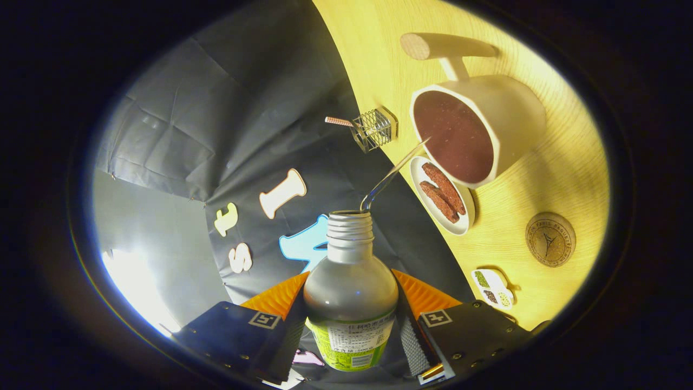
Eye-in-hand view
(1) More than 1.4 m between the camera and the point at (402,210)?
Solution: No.
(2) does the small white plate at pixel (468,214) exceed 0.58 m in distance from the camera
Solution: No.
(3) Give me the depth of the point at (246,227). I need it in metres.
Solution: 0.819
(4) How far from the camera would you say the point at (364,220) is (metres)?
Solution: 0.104
